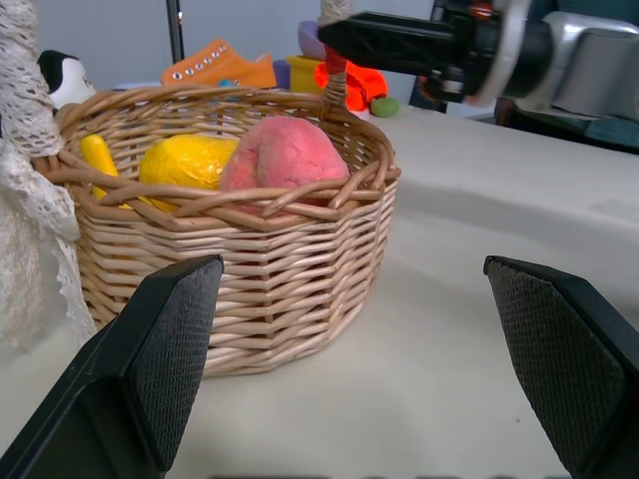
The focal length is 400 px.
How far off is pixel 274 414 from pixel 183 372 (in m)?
0.119

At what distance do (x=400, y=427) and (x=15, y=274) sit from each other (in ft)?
0.621

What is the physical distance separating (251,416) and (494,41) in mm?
243

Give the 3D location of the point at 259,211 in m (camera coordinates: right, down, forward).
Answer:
(-0.024, -0.012, 0.157)

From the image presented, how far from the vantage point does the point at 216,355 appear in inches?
7.43

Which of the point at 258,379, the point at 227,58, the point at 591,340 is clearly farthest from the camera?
the point at 227,58

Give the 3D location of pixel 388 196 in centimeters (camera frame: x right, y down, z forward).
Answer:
(3.8, -2.5, 21.9)

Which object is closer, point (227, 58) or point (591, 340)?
point (591, 340)

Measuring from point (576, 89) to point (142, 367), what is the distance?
28.0 centimetres

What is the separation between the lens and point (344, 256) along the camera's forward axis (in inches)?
7.72

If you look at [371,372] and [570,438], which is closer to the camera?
[570,438]

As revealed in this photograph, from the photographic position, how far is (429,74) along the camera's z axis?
23.3 cm

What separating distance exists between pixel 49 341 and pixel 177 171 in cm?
11.5

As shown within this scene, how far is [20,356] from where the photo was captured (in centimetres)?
20.0

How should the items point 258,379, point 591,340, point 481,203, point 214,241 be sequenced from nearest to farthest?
point 591,340
point 214,241
point 258,379
point 481,203

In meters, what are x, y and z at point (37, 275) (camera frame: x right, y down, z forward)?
(-0.135, 0.017, 0.186)

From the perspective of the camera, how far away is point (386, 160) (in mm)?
206

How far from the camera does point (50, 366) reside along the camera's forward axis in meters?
0.196

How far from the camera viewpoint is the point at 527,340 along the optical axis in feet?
0.271

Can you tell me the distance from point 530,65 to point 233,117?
20.9 centimetres

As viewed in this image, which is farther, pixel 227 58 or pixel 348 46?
pixel 227 58

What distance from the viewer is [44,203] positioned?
14.8 cm

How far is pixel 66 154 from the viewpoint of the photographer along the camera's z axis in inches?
6.45
